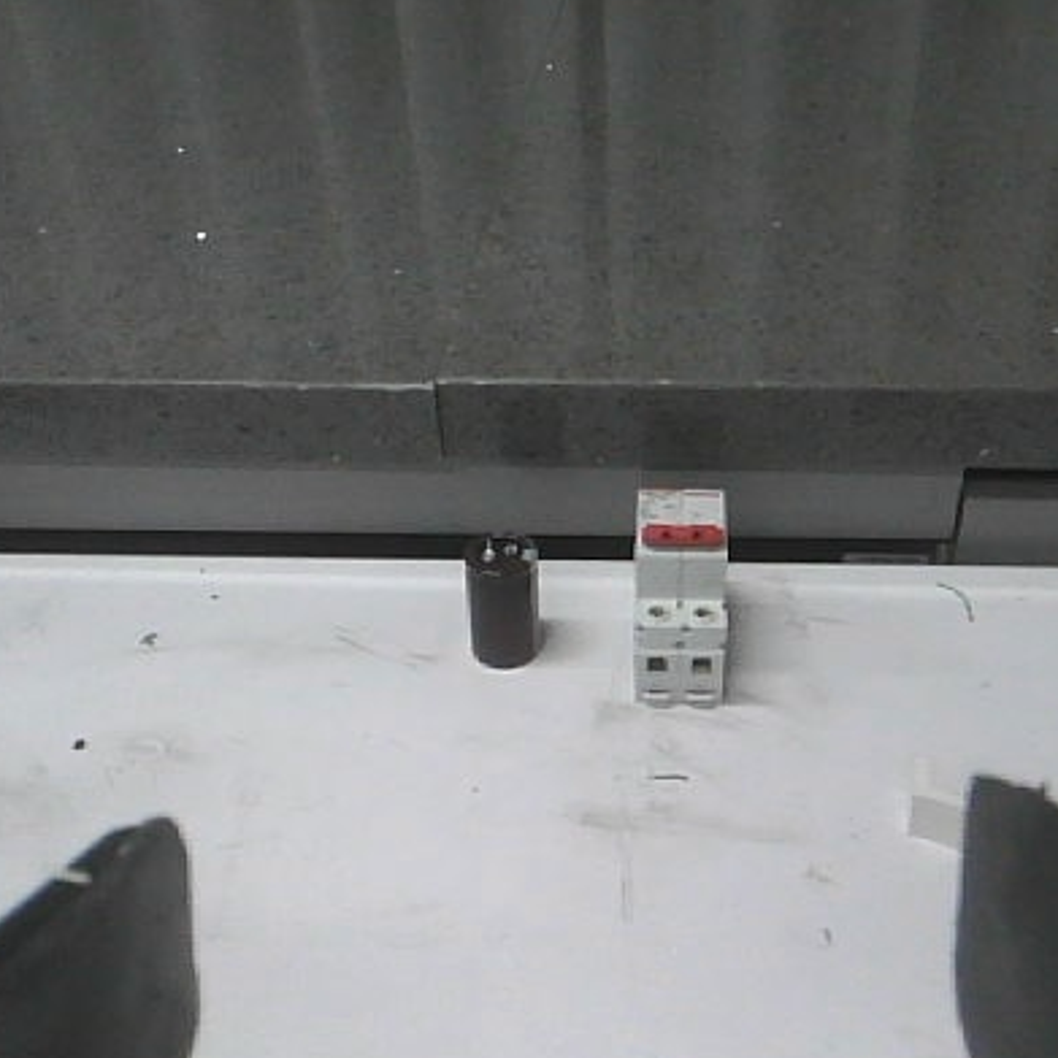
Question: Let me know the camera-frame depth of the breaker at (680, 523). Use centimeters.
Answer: 50.9 centimeters

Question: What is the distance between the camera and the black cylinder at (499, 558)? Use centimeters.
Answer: 52.9 centimeters

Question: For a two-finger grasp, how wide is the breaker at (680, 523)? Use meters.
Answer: 0.033 meters

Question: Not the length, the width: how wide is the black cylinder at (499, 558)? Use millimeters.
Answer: 27 millimeters

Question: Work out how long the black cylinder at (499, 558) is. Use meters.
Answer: 0.056 meters

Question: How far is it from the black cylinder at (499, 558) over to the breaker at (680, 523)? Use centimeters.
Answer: 7.4 centimeters

